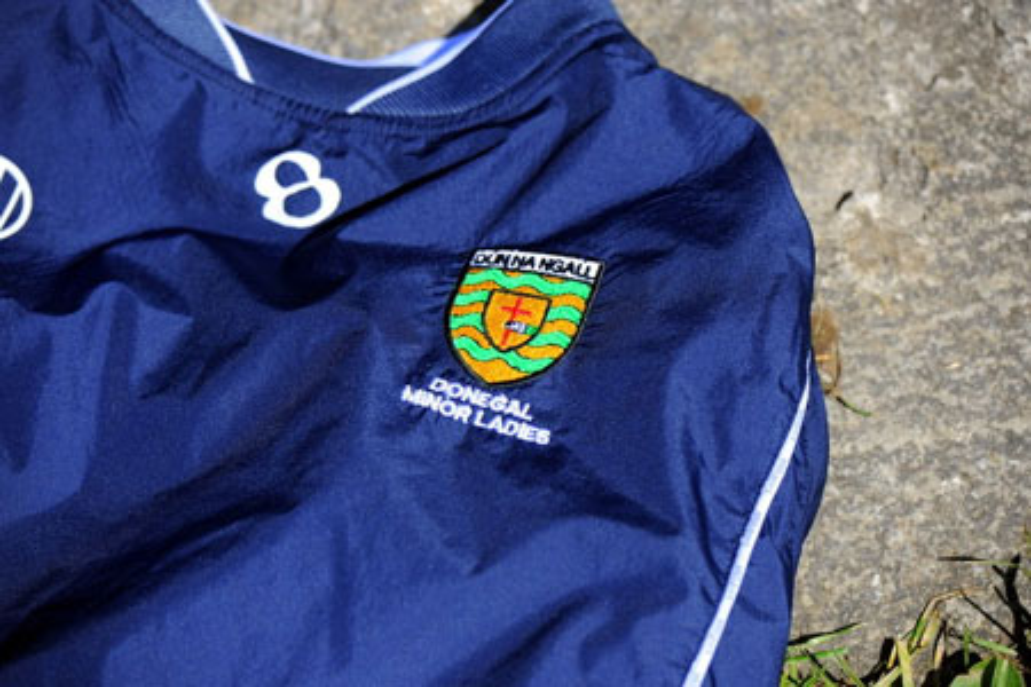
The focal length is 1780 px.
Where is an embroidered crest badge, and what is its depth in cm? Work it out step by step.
Position in the image: (518, 312)
Edge pixels: (457, 356), (592, 259)
Apparent span = √((592 − 457)² + (356 − 259)²) = 166 px
Actual span ≈ 8.0 cm
Distance = focal length × actual span ÷ apparent span = 1780 × 8.0 ÷ 166 = 85.8 cm
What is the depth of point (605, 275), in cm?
86.4
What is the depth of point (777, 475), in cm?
82.9
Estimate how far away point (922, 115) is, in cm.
102.6
